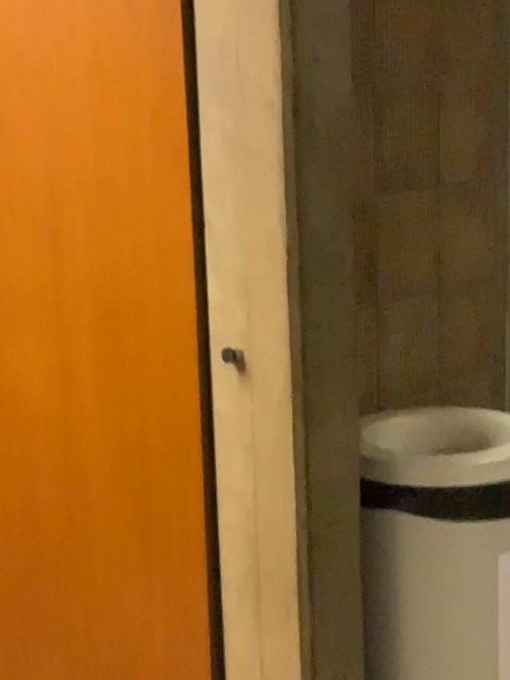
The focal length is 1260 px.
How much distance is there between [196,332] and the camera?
7.77 ft

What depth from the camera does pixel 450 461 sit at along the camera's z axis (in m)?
2.53

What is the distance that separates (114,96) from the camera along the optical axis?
2.37 metres

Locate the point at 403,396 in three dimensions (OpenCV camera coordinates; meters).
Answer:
(0.37, 0.14, 3.13)

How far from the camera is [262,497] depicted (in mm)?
2328

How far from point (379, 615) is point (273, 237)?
0.83 metres

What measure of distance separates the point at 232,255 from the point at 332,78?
1.17ft

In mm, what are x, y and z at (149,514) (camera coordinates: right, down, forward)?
(-209, 347, 2503)

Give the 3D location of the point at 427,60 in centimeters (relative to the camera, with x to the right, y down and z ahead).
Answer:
(40, -66, 298)

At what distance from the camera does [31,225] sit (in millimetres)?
2536

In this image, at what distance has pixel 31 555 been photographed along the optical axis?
2697mm

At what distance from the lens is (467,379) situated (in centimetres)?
325

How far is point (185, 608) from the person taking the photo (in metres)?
2.48

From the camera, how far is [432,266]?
3114 mm
